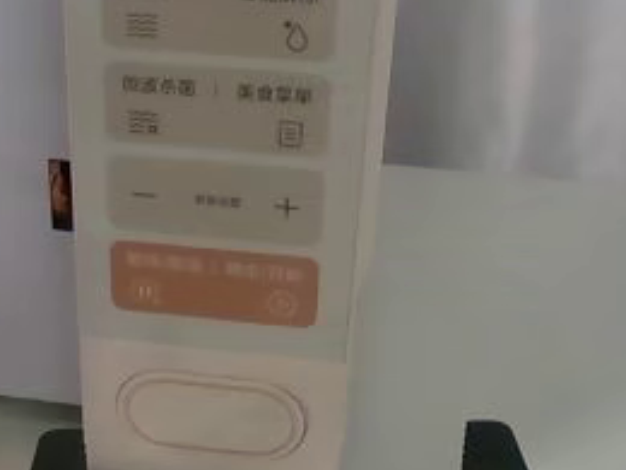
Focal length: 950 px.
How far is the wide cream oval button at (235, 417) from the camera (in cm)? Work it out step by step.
Real size ≈ 5.7 cm
Opposite edges: (118, 402), (304, 426)
Size in the image = √((304 - 118)² + (426 - 402)²) = 188 px
Distance = focal length · real size / size in the image = 950 · 5.7 / 188 = 28.8 cm
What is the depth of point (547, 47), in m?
0.597
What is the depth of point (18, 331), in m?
0.291
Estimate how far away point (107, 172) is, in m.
0.258
